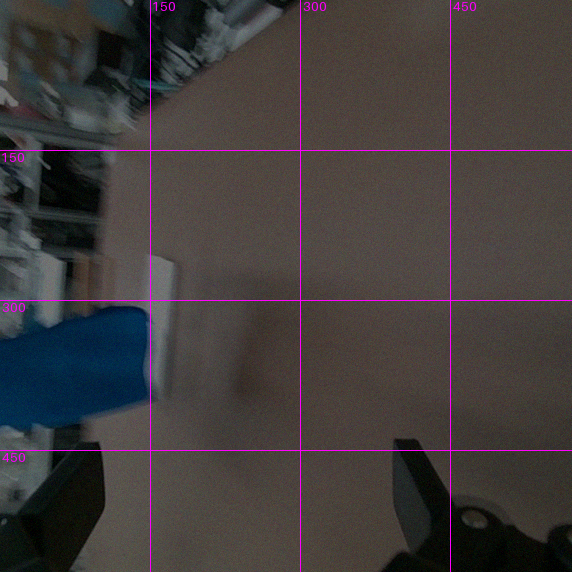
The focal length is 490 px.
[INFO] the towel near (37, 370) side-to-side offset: left 23.5 cm
